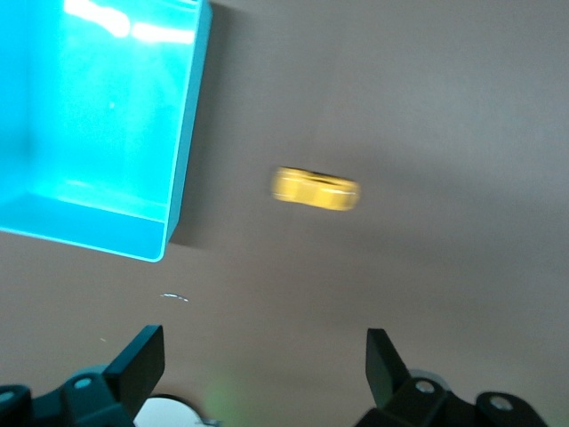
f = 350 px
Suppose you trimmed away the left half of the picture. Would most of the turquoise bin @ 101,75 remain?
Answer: no
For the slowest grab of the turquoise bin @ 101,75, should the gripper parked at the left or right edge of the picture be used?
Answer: right
